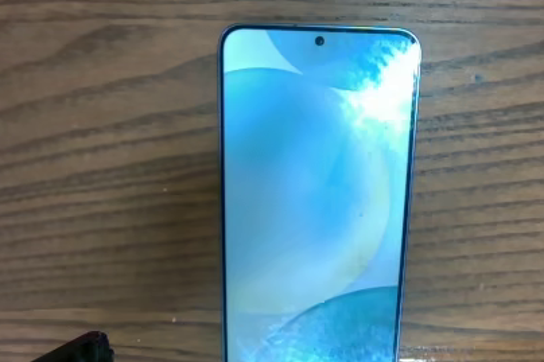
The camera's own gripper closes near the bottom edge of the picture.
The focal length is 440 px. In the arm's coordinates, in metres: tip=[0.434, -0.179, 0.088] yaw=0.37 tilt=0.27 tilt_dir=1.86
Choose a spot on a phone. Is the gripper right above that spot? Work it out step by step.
Phone: at (319, 81)
Spot straight below the gripper: (318, 247)
Error right in the image ≈ -0.001 m
Error up in the image ≈ 0.065 m
Image right, in the arm's axes = (cos(yaw), sin(yaw)) = (cos(0.37), sin(0.37)) = (0.932, 0.362)
Image up, in the arm's axes = (-sin(yaw), cos(yaw)) = (-0.362, 0.932)
Move = error right × image right + error up × image up = -0.001 × (0.932, 0.362) + 0.065 × (-0.362, 0.932) = (-0.024, 0.060) m
Goal = tip + move = (0.434, -0.179) + (-0.024, 0.060) = (0.410, -0.119) m
Length of the move = √((-0.024)² + 0.060²) = 0.065 m
Lined up (within 0.02 m)? 0.065 ≥ 0.02, so no
